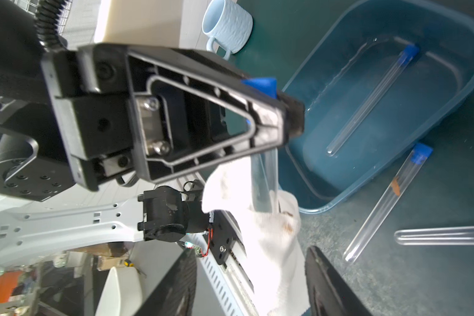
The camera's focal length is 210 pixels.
sideways move needed to align with the blue tub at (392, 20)? (in inches) Use a full sentence.
The arm's lateral step to align the jaws with the blue tub is 6.9 inches to the right.

How far is the blue tub from where the picture was taken? (in inches) Use a full sentence.
The range from the camera to the blue tub is 10.2 inches.

